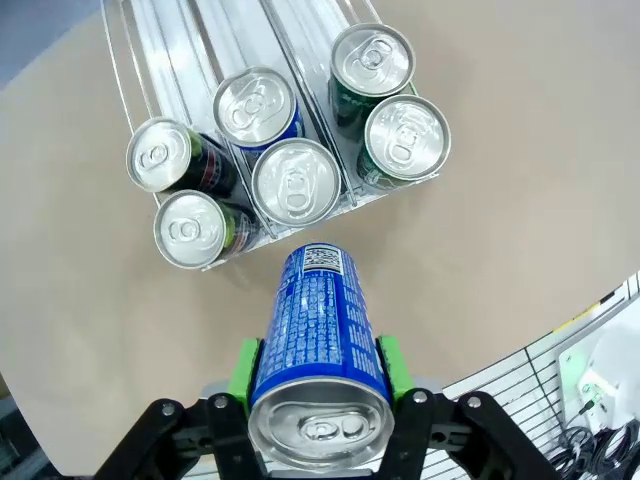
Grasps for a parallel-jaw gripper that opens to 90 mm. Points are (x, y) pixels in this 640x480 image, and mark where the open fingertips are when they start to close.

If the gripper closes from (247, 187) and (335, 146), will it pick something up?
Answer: Yes

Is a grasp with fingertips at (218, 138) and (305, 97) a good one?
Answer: Yes

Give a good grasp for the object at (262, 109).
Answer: [[238, 173], [322, 126]]

